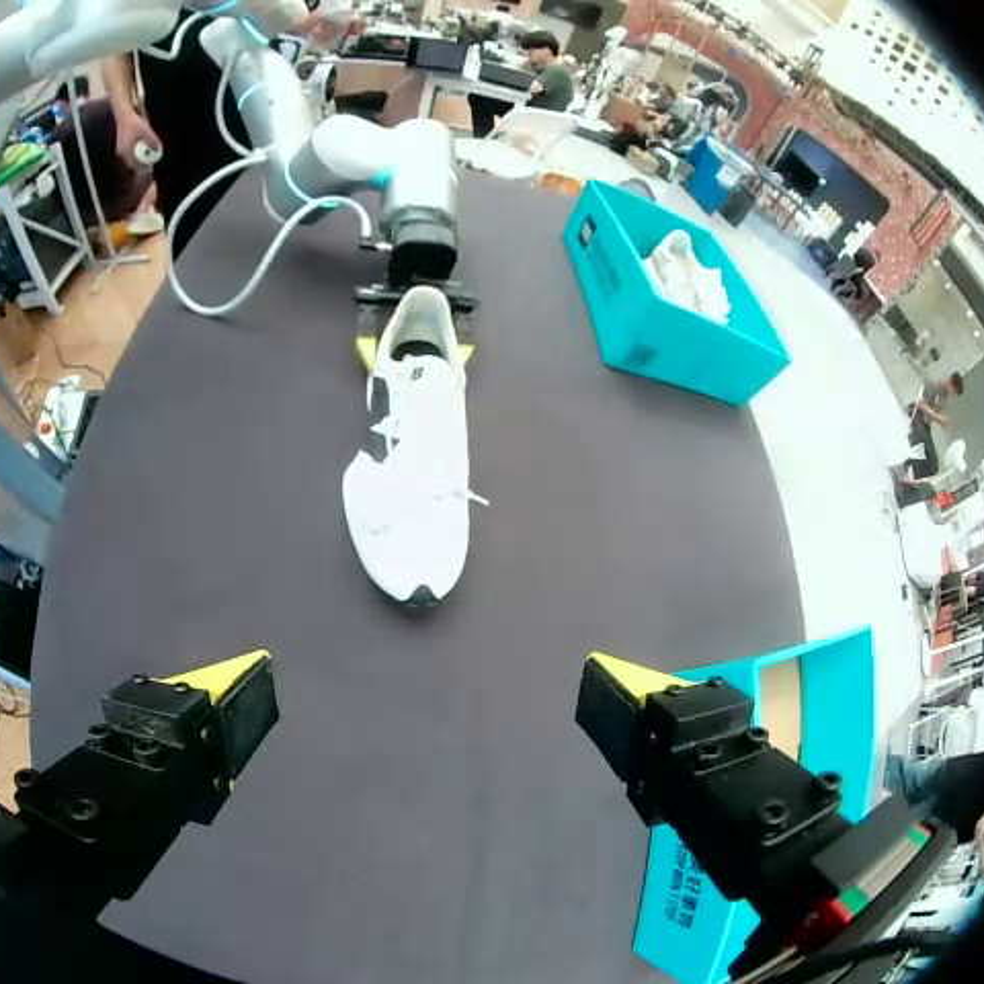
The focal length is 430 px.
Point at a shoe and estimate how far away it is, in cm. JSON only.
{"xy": [406, 493], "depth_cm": 34.5}
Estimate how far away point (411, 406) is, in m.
0.358
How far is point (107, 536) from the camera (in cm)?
34.1
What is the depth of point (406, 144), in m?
0.410
